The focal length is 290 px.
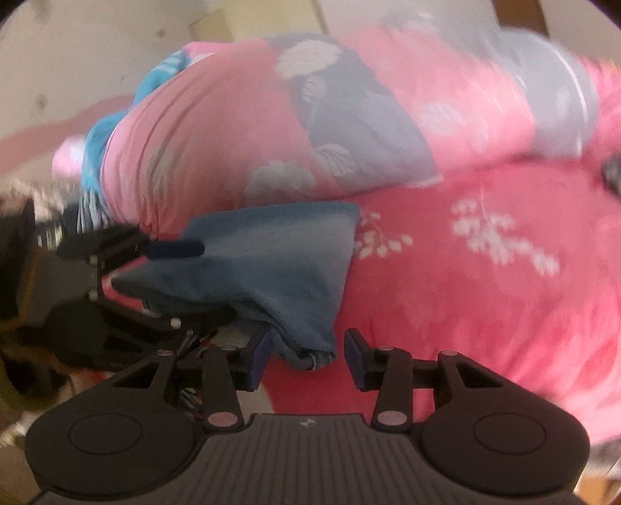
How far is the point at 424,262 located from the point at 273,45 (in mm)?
437

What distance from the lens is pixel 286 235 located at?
29.2 cm

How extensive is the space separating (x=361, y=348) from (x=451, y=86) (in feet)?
1.150

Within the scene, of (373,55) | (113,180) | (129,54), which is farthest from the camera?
(129,54)

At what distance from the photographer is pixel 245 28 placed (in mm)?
1582

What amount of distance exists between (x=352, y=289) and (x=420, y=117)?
0.234 m

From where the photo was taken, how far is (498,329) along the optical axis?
0.535 ft

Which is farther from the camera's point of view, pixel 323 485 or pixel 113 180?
pixel 113 180

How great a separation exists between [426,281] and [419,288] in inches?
0.41

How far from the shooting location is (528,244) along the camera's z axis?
0.213 meters

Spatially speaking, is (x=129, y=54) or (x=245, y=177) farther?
(x=129, y=54)

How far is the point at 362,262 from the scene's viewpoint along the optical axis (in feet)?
0.886

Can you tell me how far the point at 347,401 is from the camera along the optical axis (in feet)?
0.588

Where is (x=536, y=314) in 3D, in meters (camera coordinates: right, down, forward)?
(0.163, 0.033, 0.156)

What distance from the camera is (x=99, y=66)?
1045 millimetres

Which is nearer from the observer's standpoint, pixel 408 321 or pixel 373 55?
pixel 408 321

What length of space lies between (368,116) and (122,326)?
0.341 meters

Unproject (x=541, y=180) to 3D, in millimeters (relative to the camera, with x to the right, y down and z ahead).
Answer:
(342, -127, 306)

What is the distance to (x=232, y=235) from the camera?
321mm

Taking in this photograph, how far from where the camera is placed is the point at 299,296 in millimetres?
211

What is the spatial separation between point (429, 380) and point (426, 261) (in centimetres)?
17.7

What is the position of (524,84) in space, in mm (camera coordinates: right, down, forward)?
(290, -244, 245)

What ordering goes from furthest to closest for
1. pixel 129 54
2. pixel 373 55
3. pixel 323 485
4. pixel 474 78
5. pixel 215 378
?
pixel 129 54 → pixel 373 55 → pixel 474 78 → pixel 215 378 → pixel 323 485
